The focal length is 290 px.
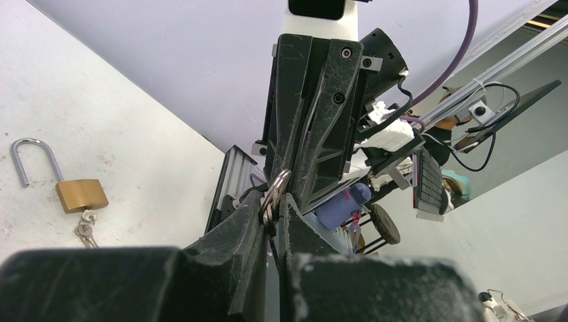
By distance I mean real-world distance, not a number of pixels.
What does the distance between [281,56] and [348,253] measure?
0.953 metres

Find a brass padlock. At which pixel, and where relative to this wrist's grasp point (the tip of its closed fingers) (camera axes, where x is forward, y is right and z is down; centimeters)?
(81, 194), offset (26.4, -28.5, 2.7)

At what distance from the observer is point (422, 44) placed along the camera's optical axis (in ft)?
2.373

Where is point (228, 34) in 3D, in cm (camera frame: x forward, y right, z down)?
(67.9, -12.6, -30.5)

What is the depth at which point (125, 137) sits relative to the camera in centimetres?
56.3

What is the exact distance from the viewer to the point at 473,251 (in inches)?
89.02

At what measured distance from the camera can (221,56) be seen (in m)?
0.707

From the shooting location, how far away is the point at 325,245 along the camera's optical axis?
81 mm

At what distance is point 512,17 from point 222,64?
2.418ft

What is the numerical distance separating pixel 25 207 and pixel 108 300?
0.459m

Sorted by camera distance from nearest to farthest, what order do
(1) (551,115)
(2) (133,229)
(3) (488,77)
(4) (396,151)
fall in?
(2) (133,229)
(4) (396,151)
(3) (488,77)
(1) (551,115)

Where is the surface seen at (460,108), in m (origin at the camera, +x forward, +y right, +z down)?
(0.742, 0.460, -0.145)

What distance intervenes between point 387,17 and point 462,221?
229.8 cm

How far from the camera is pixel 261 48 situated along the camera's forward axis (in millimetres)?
699

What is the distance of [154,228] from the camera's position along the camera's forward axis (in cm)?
49.3

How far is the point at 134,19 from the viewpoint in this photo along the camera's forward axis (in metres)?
0.655

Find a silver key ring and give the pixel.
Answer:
(277, 190)

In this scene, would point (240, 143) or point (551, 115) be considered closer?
point (240, 143)
